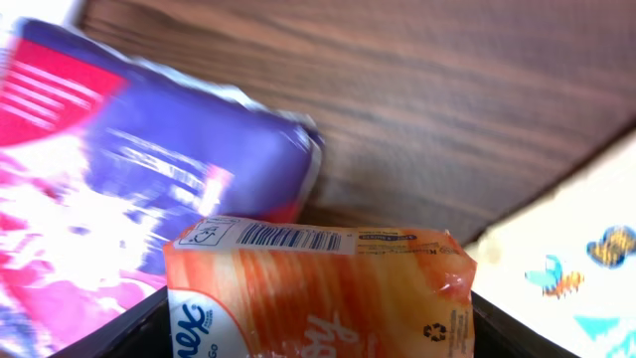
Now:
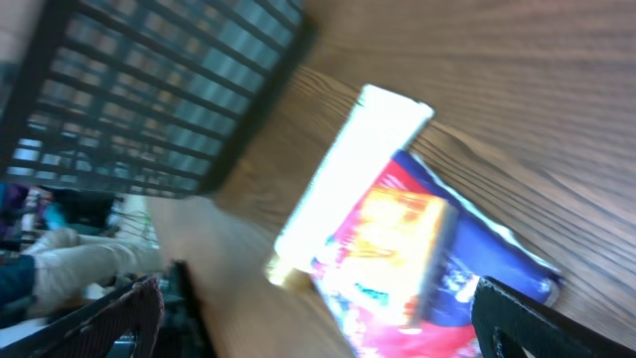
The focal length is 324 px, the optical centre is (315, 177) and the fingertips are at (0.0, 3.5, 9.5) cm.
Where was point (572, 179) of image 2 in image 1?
[296, 18]
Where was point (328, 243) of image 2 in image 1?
out of view
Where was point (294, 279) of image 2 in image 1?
out of view
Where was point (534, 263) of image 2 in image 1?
[287, 122]
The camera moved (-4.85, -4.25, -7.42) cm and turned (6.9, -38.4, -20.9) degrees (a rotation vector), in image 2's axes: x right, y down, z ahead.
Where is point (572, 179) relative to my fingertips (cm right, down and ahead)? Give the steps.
In image 1: (296, 18)
Lens distortion: small
Without the rotation = (296, 18) rotated by (-6.9, 38.4, 20.9) degrees = (603, 78)
Shift in y = 78 - 179 = -101 px
Pixels from centre = 78 - 177 = -99 px
Depth = (focal length * move down - pixels from centre * move ahead) / shift = (324 * (-4.25) - (-99) * (-7.42)) / (-101) = (-1377 - 734.58) / (-101) = -2111.58 / (-101) = 20.9 cm
Right of the camera ≈ 16.9 cm
Down from the camera ≈ 0.1 cm
From the fingertips = (right, down, depth) - fingertips = (16.9, 0.1, 20.9) - (0.0, 3.5, 9.5) = (16.9, -3.4, 11.4) cm
Would closing now pinch that exact spot? no
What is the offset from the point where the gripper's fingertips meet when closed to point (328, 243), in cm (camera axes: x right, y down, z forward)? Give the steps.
In image 1: out of view, so can't triangulate
Depth ≈ 25.9 cm
Right of the camera = (x - centre x) * depth / focal length = (328 - 315) * 25.9 / 324 = 1.0 cm
Down from the camera = (y - centre y) * depth / focal length = (243 - 177) * 25.9 / 324 = 5.3 cm
From the fingertips = (right, down, depth) - fingertips = (1.0, 5.3, 25.9) - (0.0, 3.5, 9.5) = (1.0, 1.8, 16.4) cm
Would closing now pinch that exact spot? no
